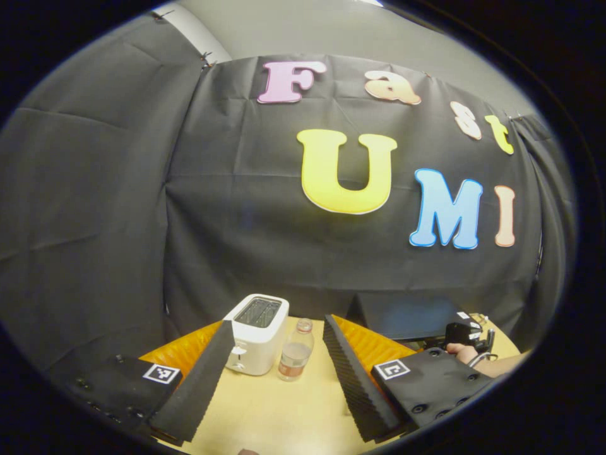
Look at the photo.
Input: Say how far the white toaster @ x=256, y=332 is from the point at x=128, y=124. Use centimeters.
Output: 84.2 centimeters.
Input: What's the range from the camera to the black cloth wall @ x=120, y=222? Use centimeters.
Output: 45.3 centimeters.
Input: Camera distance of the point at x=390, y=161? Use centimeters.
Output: 65.3 centimeters.
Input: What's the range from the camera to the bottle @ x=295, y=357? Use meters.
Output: 0.348 meters.
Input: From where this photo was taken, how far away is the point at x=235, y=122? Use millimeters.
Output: 695 millimeters.
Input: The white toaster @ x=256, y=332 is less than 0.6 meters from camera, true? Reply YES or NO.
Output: YES.
